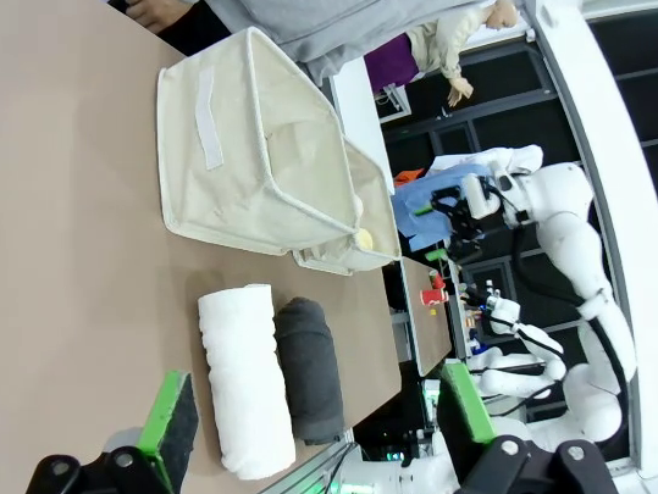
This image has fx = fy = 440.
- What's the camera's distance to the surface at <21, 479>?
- Roughly 23.0 centimetres from the viewpoint.
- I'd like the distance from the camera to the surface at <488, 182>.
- Depth: 74.1 centimetres.
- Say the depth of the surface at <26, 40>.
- Close to 30.9 centimetres.
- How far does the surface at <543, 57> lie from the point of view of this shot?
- It's about 414.4 centimetres away.
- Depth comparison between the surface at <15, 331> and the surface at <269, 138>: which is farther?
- It's the surface at <269, 138>.
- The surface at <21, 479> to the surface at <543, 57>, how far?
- Estimated: 519.5 centimetres.
